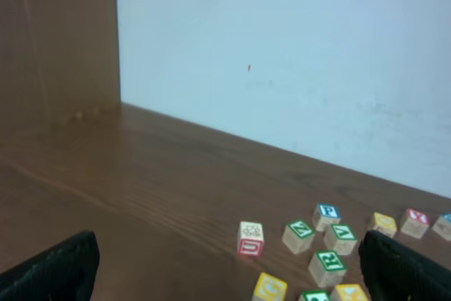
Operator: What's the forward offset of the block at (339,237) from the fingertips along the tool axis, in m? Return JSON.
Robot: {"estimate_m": 0.210}
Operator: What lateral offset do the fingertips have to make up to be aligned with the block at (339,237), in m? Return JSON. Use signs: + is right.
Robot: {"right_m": 0.154}
